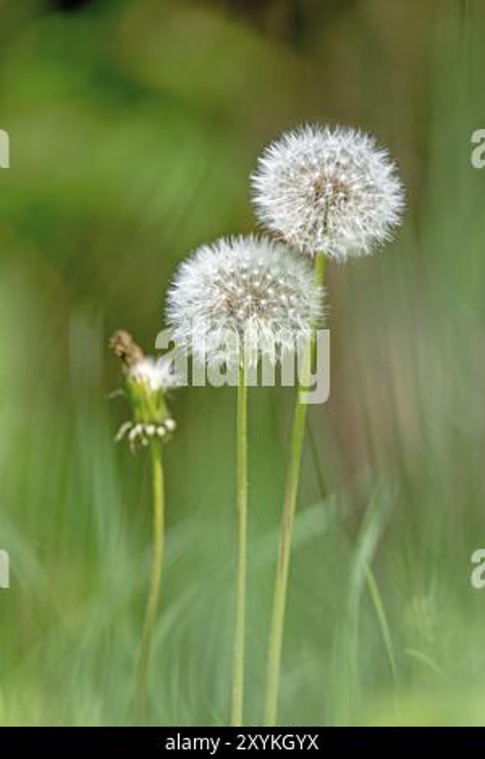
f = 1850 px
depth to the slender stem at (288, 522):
53.2 cm.
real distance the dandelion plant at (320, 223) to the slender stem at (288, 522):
8.7 cm.
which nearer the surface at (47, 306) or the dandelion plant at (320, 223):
The dandelion plant at (320, 223).
